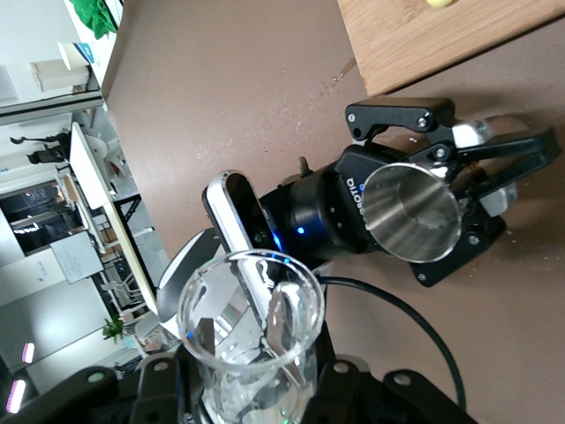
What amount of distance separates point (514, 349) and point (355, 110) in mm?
234

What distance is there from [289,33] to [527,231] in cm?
27.6

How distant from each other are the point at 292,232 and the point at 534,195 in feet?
0.539

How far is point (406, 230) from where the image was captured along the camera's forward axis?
0.196 m

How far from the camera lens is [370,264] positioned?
37.5cm

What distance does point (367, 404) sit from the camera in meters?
0.105

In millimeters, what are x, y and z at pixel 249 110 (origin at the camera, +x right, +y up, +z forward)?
(-47, 136, 451)

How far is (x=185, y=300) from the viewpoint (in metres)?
0.142

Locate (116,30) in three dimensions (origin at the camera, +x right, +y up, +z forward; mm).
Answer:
(-371, 404, 747)

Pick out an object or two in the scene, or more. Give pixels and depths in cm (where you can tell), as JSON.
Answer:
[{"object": "tiny clear glass cup", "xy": [252, 328]}, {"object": "silver cup", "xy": [414, 212], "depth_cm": 19.3}]

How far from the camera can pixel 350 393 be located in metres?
0.102

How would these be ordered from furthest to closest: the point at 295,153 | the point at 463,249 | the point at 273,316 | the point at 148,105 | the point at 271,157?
the point at 148,105, the point at 271,157, the point at 295,153, the point at 463,249, the point at 273,316

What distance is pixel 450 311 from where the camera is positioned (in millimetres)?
313

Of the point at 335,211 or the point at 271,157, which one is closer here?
the point at 335,211

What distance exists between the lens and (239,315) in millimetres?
156

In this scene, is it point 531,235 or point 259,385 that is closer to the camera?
point 259,385

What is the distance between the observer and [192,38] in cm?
50.2

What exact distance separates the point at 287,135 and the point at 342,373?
1.078 feet
